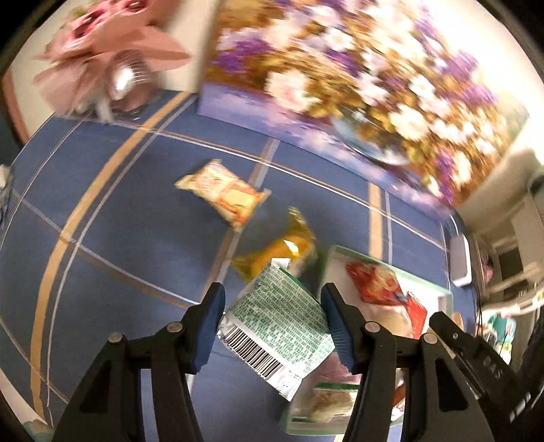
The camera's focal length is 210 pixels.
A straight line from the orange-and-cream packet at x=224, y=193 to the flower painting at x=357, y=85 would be 26 cm long.
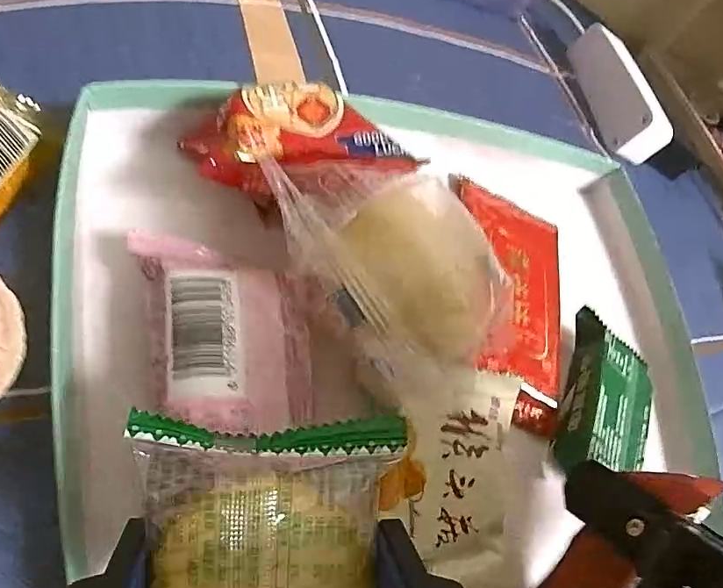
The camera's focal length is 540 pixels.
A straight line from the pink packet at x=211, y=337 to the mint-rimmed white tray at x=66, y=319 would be 5 cm long.
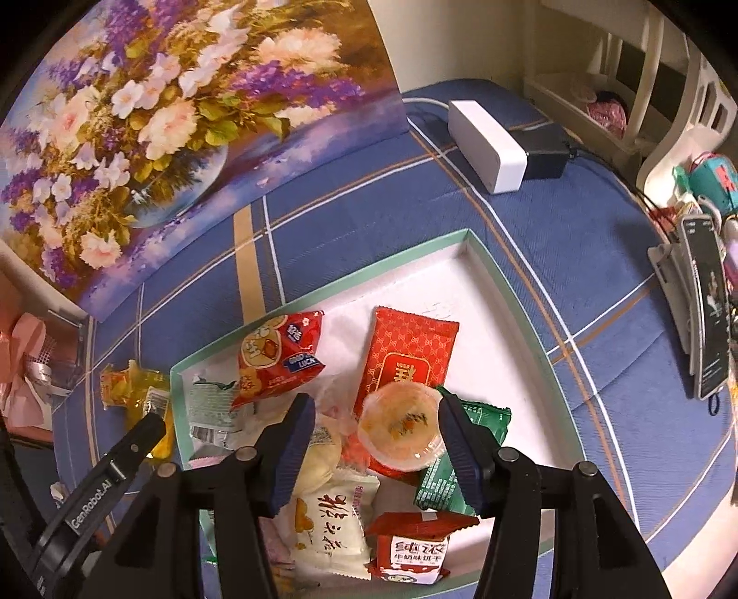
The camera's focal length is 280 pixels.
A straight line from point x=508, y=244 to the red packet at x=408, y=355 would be 13 cm long.
